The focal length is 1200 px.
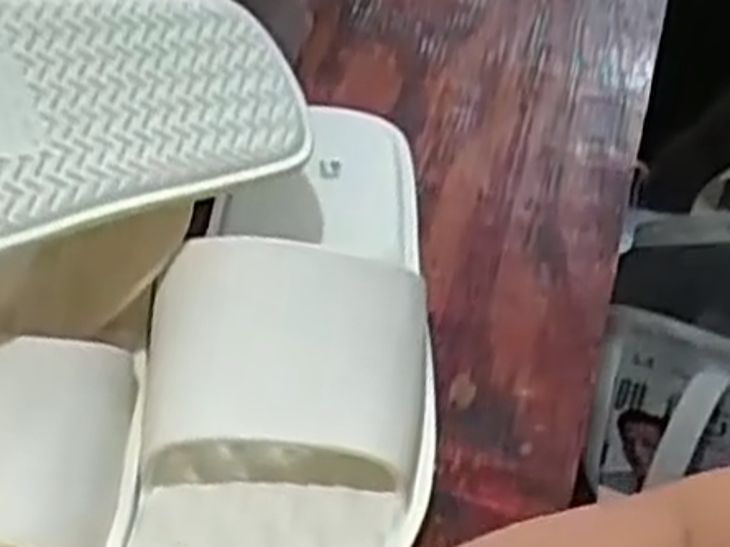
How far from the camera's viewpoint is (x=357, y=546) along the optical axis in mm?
394

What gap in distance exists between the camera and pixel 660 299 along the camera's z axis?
0.966 metres

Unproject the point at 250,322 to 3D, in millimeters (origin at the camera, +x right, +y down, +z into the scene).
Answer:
(-40, 17, 419)

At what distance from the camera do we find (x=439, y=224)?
518 mm

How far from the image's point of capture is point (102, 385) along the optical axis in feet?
1.286

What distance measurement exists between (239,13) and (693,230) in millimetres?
627

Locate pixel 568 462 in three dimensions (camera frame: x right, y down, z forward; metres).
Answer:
(0.074, 0.069, 0.437)

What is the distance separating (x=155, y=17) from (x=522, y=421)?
199mm

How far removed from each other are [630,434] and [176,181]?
68.1 cm

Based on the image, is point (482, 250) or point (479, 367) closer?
point (479, 367)

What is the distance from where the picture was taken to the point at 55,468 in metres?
0.376

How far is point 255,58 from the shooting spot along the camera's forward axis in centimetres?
44.9

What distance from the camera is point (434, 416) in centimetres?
43.4

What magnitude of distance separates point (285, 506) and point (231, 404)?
0.046 meters

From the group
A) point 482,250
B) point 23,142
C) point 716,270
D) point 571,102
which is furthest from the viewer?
point 716,270

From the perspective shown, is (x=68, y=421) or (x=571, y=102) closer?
(x=68, y=421)

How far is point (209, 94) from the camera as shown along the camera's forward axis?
42.8 centimetres

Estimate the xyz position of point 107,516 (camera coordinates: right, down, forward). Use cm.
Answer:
(-8.3, 7.9, 37.8)

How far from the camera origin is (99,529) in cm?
37.5

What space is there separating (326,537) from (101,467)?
0.257ft

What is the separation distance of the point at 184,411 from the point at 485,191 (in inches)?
7.12

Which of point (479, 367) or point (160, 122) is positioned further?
point (479, 367)

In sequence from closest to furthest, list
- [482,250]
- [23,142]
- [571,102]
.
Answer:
[23,142]
[482,250]
[571,102]
